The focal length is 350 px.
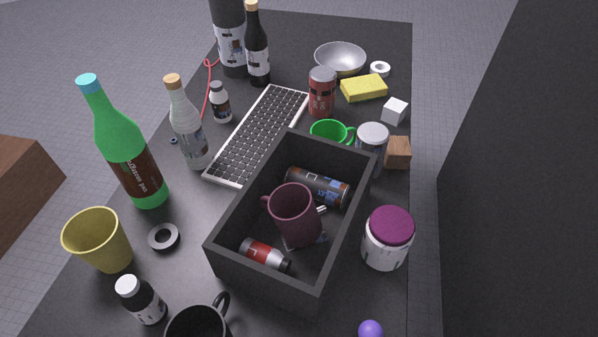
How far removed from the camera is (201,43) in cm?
266.1

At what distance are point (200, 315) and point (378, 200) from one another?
411 mm

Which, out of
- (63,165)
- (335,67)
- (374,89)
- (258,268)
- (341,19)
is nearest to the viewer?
(258,268)

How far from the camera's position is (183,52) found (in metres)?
2.588

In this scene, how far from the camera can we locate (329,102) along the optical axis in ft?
2.895

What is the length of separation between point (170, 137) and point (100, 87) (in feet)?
1.096

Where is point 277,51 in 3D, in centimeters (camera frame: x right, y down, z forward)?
(-6.9, -37.3, 112.9)

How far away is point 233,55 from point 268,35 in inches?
10.44

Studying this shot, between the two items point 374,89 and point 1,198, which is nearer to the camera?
point 374,89

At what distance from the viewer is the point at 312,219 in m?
0.623

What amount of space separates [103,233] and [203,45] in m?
2.259

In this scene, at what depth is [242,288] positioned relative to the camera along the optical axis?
0.630m

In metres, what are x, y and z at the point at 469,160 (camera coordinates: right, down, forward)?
(0.648, -0.029, 1.347)

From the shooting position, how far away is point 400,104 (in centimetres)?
88.5

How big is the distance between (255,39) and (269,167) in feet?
1.265

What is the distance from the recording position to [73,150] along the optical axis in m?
1.967

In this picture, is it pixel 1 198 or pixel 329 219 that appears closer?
pixel 329 219

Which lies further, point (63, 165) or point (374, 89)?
point (63, 165)

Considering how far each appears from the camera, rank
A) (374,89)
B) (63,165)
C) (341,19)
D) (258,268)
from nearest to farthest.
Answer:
(258,268) < (374,89) < (341,19) < (63,165)

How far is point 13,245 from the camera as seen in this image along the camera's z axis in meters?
1.596

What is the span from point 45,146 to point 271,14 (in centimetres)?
156.5

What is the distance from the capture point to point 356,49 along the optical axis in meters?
1.054

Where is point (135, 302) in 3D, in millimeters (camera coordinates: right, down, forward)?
(-241, 197, 522)
